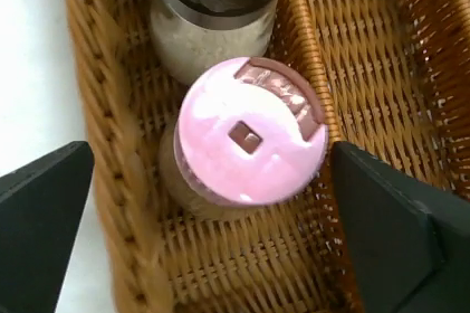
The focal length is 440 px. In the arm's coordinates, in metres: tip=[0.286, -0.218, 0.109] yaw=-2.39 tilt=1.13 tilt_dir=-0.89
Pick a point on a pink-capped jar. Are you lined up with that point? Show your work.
Pink-capped jar: pixel (245, 146)
Spot straight below the gripper: (208, 152)
Offset right in the image: about 0.009 m
Offset up in the image: about 0.000 m
Image right, in the arm's axes = (cos(yaw), sin(yaw)) = (cos(-2.39), sin(-2.39)) = (-0.731, -0.683)
Image up, in the arm's axes = (-sin(yaw), cos(yaw)) = (0.683, -0.731)
Move = offset right * image right + offset up * image up = 0.009 * (-0.731, -0.683) + 0.000 * (0.683, -0.731) = (-0.007, -0.006) m
Goal = tip + move = (0.286, -0.218) + (-0.007, -0.006) = (0.279, -0.224) m
Distance to move = sqrt((-0.007)^2 + (-0.006)^2) = 0.009 m
Lined up (within 0.02 m)? 0.009 < 0.02, so yes
